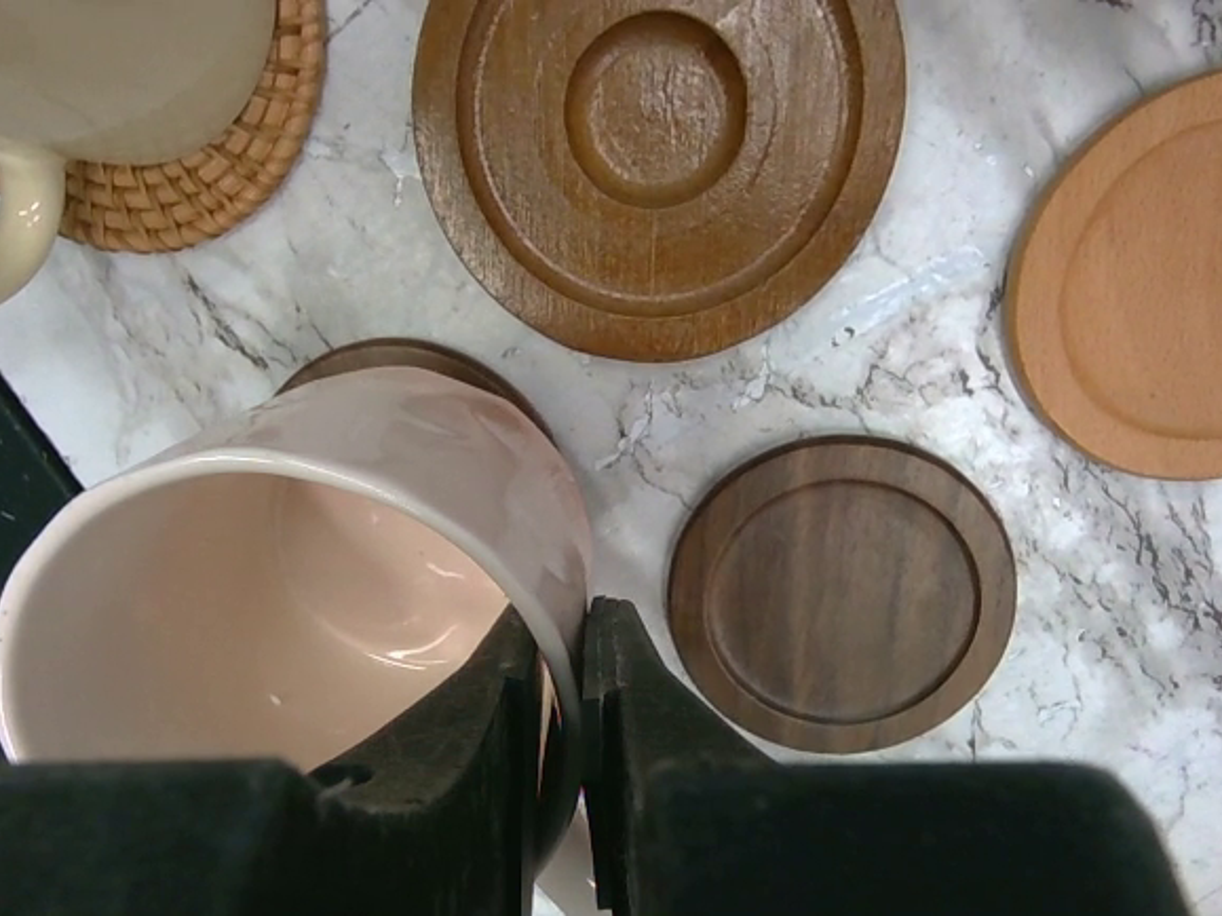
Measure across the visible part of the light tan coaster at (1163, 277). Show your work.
Physical size ≈ 8.2 cm
Opposite edges: (1139, 104), (1139, 473)
Size in pixels = 473 - 104 = 369 px
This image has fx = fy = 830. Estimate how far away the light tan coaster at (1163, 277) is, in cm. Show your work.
Distance from the camera = focal length × physical size / size in pixels = 830 × 8.2 / 369 = 18.4 cm
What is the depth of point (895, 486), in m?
0.207
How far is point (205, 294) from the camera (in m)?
0.218
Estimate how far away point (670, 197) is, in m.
0.192
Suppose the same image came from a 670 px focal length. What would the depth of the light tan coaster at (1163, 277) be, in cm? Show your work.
Distance from the camera = focal length × physical size / size in pixels = 670 × 8.2 / 369 = 14.9 cm
